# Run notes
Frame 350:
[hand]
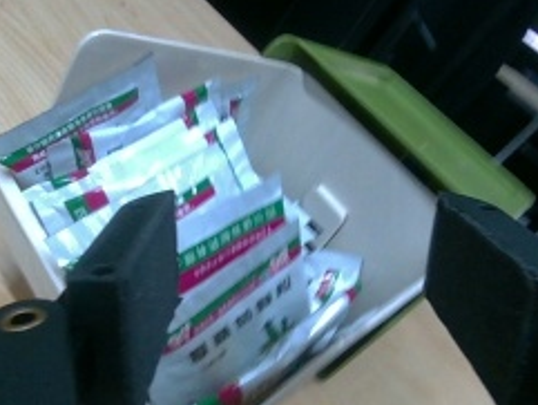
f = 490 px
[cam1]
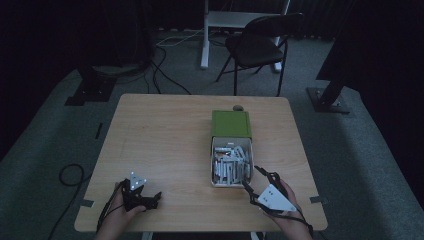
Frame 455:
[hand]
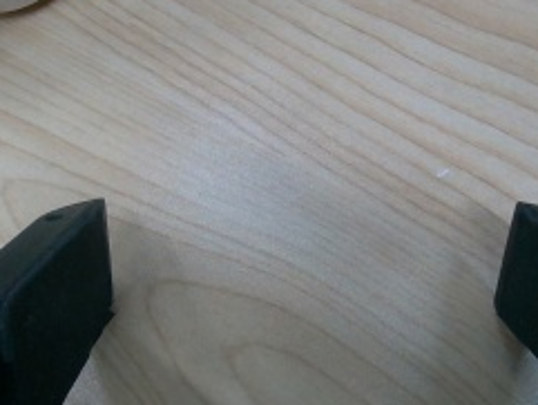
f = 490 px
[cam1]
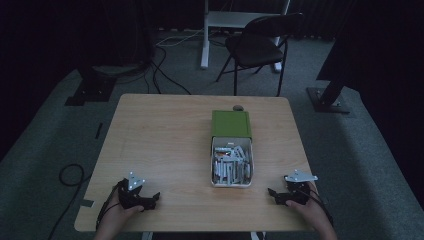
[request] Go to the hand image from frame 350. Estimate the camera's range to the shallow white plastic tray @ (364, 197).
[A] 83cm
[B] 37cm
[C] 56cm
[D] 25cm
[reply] D
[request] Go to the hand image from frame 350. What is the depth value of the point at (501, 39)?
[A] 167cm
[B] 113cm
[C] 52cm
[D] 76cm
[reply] A
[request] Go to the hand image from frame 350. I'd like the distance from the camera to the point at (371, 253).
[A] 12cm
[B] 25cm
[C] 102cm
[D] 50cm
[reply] B
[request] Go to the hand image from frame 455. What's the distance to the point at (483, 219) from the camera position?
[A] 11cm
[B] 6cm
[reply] A
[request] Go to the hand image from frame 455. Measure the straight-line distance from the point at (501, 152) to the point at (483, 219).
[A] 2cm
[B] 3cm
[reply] A
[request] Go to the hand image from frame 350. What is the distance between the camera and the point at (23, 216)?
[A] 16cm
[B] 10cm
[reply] A
